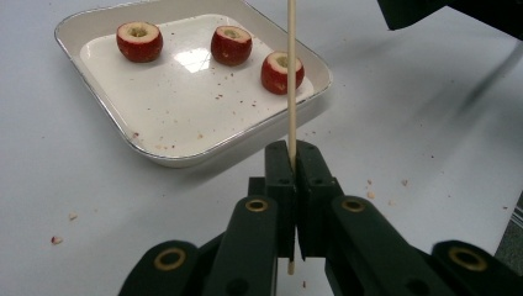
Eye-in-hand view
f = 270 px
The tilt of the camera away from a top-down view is 39 deg.
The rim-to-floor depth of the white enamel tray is 15 mm.
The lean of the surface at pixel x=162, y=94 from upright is 89 deg.
